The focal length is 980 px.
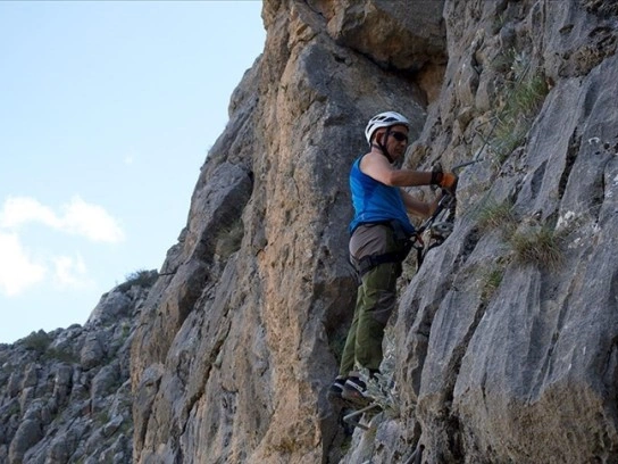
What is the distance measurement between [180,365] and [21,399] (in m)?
15.2

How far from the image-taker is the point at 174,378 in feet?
54.4

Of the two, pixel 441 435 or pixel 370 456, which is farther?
pixel 370 456

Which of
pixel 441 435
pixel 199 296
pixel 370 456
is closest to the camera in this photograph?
pixel 441 435

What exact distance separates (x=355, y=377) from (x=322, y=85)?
5573 mm

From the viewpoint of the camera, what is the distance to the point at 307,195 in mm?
11958

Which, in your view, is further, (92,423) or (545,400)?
(92,423)

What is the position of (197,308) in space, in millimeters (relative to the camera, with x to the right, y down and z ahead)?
(-1961, 1344, 17107)

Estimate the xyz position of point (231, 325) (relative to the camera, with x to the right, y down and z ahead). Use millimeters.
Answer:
(-1116, 1344, 14013)

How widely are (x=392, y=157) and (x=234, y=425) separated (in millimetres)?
4994

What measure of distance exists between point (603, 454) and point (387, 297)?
3.76 m

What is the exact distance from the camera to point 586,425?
5.29m

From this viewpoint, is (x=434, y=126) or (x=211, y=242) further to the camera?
(x=211, y=242)

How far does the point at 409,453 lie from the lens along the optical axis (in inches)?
287

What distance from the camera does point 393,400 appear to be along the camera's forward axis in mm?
7894

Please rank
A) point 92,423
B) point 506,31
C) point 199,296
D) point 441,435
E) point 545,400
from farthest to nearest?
1. point 92,423
2. point 199,296
3. point 506,31
4. point 441,435
5. point 545,400

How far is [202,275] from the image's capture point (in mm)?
17343

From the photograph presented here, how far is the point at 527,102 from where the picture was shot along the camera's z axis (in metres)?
8.24

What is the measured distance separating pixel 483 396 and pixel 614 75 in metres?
2.51

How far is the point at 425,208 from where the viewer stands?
9.64 metres

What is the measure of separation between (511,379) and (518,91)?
3471 millimetres

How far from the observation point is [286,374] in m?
11.1

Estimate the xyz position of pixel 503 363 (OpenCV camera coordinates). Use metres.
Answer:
(1.15, 0.78, 5.84)
